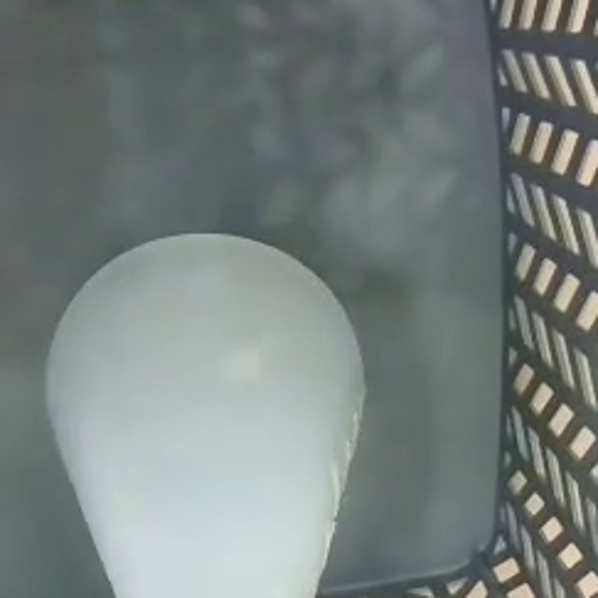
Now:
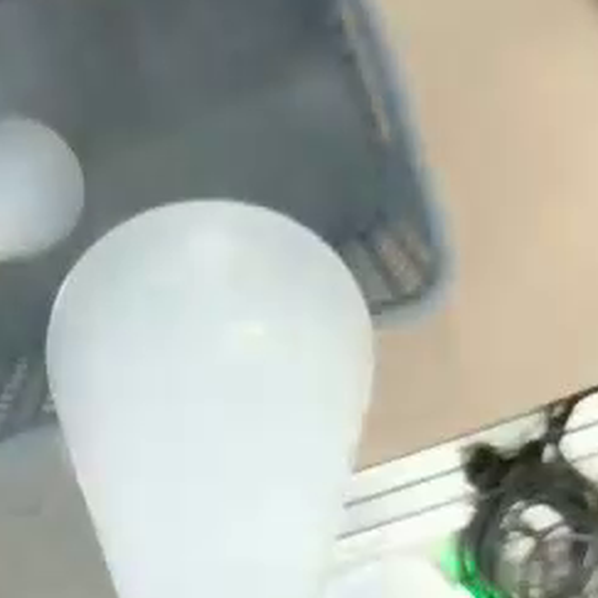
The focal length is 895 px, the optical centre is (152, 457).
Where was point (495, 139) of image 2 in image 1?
out of view
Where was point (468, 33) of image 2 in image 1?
out of view
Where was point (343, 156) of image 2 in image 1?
[455, 454]
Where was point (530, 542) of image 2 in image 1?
out of view
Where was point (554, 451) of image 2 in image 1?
out of view
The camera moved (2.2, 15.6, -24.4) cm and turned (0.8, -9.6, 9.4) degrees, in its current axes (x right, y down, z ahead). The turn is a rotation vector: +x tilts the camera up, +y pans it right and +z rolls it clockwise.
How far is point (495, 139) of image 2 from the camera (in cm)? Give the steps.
In image 1: out of view, so can't triangulate
Estimated depth ≈ 47.1 cm
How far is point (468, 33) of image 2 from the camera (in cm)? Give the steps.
In image 1: out of view, so can't triangulate
Estimated depth ≈ 44.3 cm
